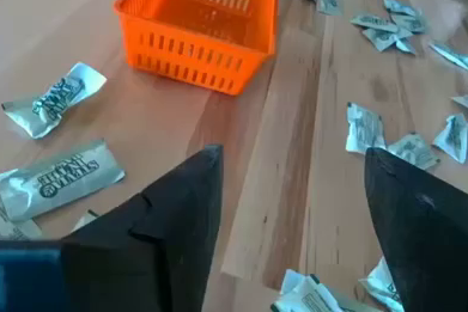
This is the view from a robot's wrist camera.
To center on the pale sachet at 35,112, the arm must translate left.
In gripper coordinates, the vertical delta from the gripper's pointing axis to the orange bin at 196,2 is 1.5 cm up.
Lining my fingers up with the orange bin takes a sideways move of 8.0 cm left.
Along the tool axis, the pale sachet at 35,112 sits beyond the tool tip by 12.5 cm.
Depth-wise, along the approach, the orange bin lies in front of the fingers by 30.4 cm.
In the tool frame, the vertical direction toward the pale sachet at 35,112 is down.
